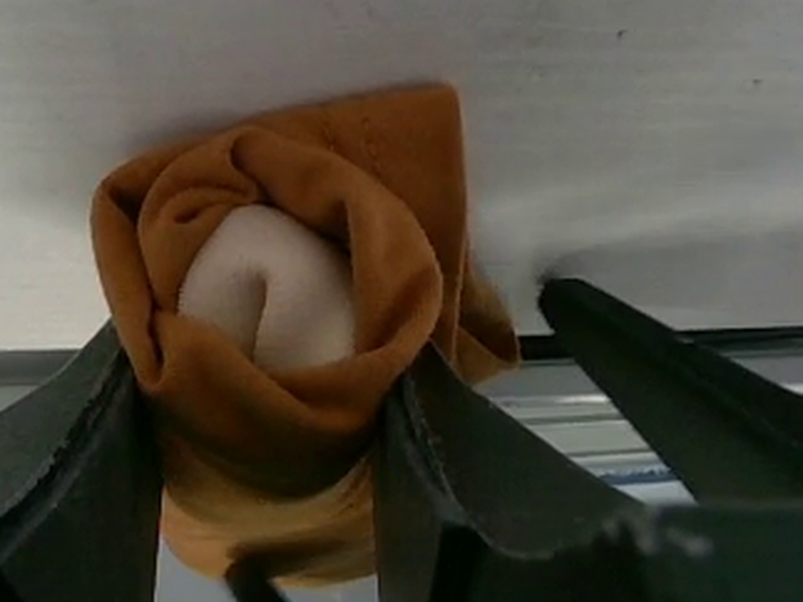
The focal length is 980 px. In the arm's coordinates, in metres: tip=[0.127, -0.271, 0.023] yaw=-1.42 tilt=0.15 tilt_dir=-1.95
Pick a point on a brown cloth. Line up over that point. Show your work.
Brown cloth: at (262, 451)
Where the gripper would land: (277, 312)
Gap right in the picture ≈ -0.004 m
Gap up in the picture ≈ 0.018 m, ignoring height (the point only appears below the landing spot because of the viewpoint)
Picture right, in the arm's axes = (cos(yaw), sin(yaw)) = (cos(-1.42), sin(-1.42)) = (0.150, -0.989)
Picture up, in the arm's axes = (-sin(yaw), cos(yaw)) = (0.989, 0.150)
Move = gap right × picture right + gap up × picture up = -0.004 × (0.150, -0.989) + 0.018 × (0.989, 0.150) = (0.017, 0.007) m
New position = tip + move = (0.127, -0.271) + (0.017, 0.007) = (0.144, -0.264) m
Distance to move = √(0.017² + 0.007²) = 0.018 m
Lined up to begin with (within 0.02 m)? 0.018 < 0.02, so yes
